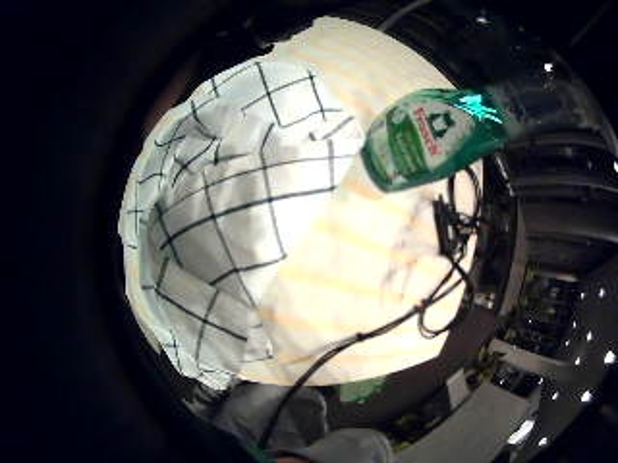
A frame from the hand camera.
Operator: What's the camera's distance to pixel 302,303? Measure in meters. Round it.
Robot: Its depth is about 0.18 meters.
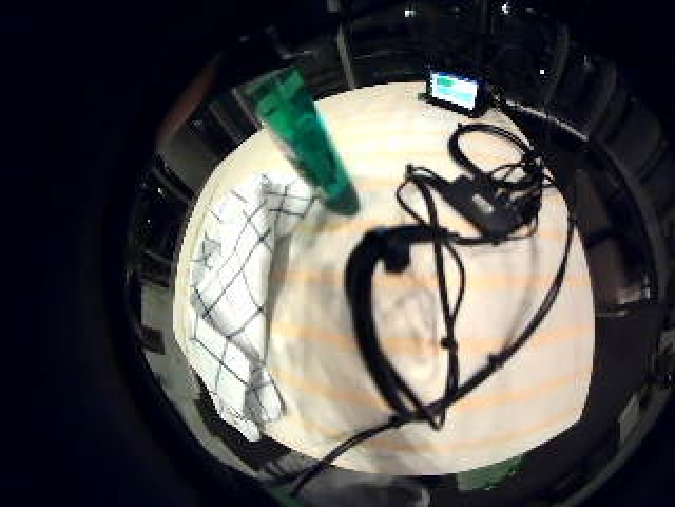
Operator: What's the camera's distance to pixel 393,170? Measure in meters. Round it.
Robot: Its depth is about 0.22 meters.
